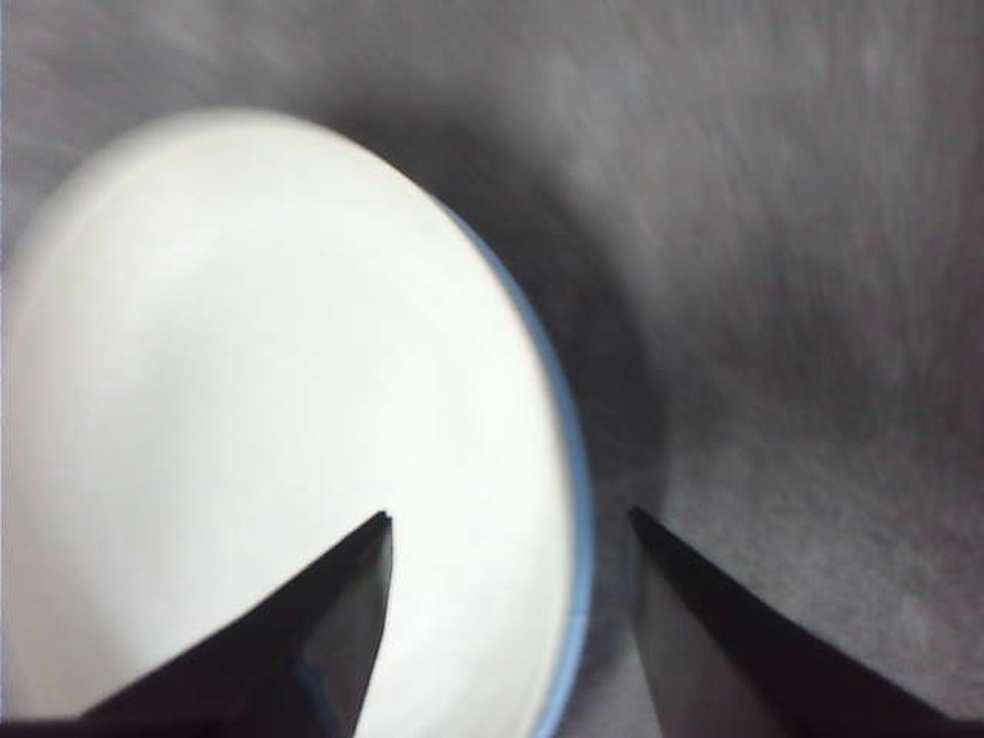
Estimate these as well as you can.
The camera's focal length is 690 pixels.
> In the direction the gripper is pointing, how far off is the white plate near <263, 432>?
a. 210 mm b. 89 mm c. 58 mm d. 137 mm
b
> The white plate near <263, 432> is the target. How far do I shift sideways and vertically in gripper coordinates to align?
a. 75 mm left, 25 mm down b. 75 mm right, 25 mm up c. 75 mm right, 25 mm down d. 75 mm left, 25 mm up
a
